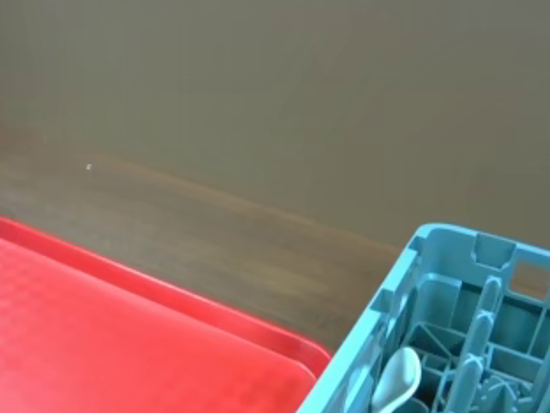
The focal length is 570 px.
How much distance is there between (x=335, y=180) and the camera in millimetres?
653

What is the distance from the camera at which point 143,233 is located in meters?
0.59

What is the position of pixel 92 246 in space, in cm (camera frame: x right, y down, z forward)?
(-17.6, 3.9, 55.0)

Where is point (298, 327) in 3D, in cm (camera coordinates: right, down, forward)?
(1.9, 9.9, 46.3)

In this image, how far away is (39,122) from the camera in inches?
33.09

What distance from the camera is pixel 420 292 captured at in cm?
43.2

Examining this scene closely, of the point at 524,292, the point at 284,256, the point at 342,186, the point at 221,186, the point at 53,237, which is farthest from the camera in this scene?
the point at 221,186

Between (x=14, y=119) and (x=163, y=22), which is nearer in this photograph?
(x=163, y=22)

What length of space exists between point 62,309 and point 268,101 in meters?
0.34

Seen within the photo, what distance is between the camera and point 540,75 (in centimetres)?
53.0

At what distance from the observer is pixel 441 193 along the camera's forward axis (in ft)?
1.98

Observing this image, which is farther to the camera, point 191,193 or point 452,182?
point 191,193

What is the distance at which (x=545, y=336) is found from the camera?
0.42 metres

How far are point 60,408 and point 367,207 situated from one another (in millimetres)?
402

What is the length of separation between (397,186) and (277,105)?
16.4cm

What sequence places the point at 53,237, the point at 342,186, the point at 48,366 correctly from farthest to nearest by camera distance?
the point at 342,186, the point at 53,237, the point at 48,366

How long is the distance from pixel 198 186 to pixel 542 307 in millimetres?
442

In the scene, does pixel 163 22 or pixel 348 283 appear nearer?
pixel 348 283

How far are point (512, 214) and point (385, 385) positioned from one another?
0.990ft

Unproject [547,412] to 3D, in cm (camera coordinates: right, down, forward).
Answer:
(17.2, 13.0, 35.6)

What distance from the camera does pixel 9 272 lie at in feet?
1.58

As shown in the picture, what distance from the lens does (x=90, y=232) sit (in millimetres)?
578

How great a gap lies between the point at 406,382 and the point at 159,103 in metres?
0.51
